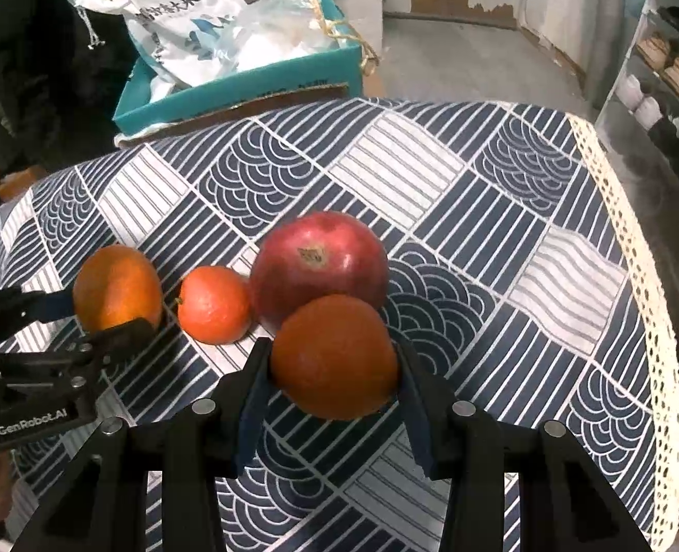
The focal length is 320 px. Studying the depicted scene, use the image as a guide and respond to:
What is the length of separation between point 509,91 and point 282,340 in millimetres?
1127

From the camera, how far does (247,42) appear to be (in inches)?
13.24

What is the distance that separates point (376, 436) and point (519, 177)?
0.659ft

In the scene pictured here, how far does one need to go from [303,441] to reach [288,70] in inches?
15.08

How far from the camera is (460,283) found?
18.3 centimetres

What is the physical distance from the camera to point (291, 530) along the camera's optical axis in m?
0.131

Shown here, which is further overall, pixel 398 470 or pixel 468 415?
pixel 398 470

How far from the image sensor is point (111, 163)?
0.749 feet

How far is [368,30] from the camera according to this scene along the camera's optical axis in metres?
0.796

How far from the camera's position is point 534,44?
3.280 feet

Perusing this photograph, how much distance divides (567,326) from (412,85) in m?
0.933

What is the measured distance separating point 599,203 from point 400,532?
0.836 ft

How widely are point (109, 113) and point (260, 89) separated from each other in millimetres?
417

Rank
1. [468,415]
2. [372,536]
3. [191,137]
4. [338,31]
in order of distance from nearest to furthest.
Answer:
[468,415], [372,536], [191,137], [338,31]

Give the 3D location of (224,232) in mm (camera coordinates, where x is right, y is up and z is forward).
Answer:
(-80, 30, 211)

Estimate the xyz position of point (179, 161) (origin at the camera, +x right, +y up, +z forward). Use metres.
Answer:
(-0.128, 0.091, 0.221)

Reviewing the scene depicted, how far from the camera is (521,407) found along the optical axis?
0.149 metres

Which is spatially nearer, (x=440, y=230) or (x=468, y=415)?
(x=468, y=415)

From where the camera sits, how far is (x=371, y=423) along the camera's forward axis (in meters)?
0.159

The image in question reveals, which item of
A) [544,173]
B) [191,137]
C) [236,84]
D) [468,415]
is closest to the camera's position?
[468,415]

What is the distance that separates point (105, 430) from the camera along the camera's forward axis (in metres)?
0.061

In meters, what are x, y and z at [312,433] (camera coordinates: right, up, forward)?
(-0.014, -0.086, 0.159)

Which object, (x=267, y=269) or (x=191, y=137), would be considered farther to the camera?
(x=191, y=137)
